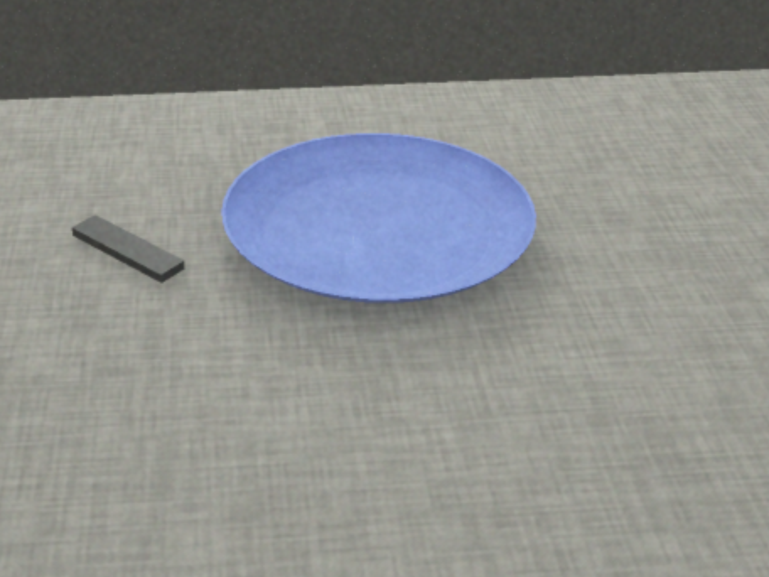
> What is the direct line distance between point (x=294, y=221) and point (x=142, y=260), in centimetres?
about 9.5 centimetres
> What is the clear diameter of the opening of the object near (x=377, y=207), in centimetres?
about 17.5 centimetres
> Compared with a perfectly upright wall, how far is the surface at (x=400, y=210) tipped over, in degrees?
about 90°
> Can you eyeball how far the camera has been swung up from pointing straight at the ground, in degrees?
about 54°
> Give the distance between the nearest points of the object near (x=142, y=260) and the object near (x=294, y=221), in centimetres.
about 2.8 centimetres
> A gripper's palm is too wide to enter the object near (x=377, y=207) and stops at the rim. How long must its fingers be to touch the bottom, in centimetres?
about 1.4 centimetres
